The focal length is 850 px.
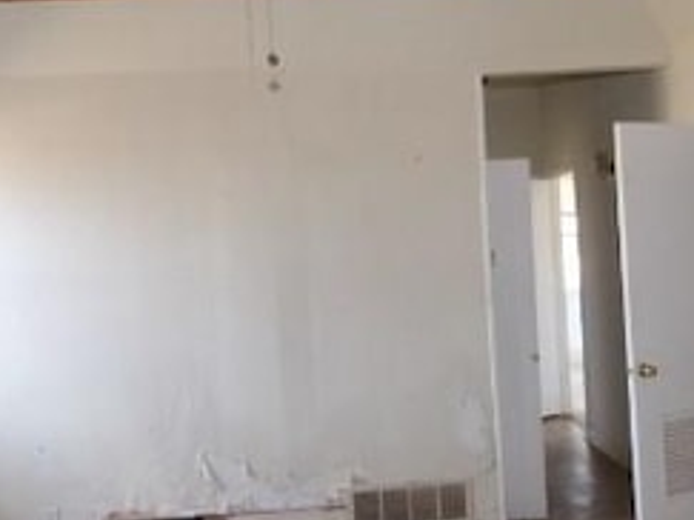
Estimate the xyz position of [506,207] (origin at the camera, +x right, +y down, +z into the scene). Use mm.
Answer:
(868, -285, 4555)

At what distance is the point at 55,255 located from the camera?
4227mm

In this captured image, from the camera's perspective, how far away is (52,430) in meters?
4.23

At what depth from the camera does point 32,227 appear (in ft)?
13.8

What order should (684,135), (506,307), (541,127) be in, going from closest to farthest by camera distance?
(684,135) → (506,307) → (541,127)

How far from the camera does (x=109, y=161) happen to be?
13.9 ft

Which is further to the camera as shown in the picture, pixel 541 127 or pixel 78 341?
pixel 541 127

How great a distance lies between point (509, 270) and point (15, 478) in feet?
8.93

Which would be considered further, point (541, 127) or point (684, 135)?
point (541, 127)

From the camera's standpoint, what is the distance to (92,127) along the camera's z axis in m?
4.23

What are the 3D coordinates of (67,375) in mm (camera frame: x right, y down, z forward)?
(-1374, 571, 4238)

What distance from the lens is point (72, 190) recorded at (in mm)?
4233

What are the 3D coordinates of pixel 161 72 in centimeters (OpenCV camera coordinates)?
(-91, -92, 424)

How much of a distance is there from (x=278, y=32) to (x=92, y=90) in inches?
37.7

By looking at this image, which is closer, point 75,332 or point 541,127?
point 75,332

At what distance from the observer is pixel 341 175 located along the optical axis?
4.31 meters

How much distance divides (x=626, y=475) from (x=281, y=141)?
295cm

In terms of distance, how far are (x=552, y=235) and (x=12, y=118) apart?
456 centimetres

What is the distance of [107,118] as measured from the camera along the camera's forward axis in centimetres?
424

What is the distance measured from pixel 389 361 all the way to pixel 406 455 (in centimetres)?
49

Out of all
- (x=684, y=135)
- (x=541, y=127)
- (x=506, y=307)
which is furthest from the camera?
(x=541, y=127)

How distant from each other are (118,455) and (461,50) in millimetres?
2650

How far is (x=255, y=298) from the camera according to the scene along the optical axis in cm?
430
